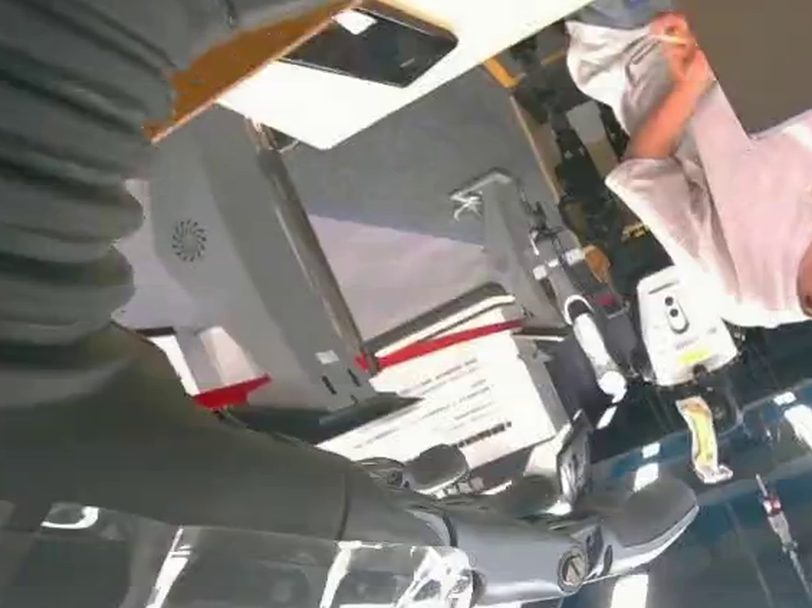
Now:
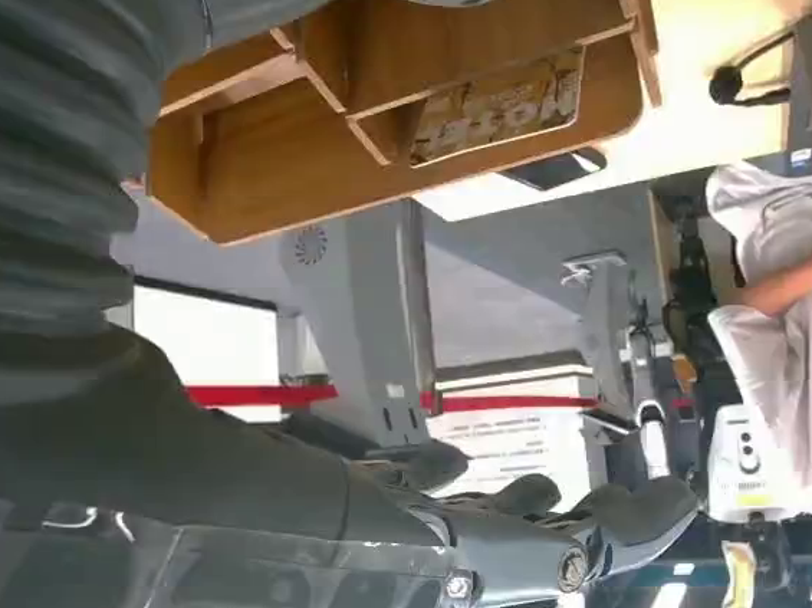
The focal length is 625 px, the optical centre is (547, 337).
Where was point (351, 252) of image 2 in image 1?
[234, 235]
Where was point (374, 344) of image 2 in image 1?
[290, 319]
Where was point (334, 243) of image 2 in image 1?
[213, 231]
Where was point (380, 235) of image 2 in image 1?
[257, 212]
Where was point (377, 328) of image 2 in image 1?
[288, 303]
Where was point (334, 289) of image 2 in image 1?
[230, 277]
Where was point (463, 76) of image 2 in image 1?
out of view
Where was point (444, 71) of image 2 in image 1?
out of view
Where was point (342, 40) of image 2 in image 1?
out of view
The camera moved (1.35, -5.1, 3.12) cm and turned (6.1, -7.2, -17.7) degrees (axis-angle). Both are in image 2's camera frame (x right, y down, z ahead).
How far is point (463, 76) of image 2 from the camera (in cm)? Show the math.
Match in image 1: out of view, so can't triangulate
Depth by eye ≈ 19.5 cm
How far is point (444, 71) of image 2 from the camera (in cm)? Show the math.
Match in image 1: out of view, so can't triangulate
Depth by eye ≈ 19.7 cm
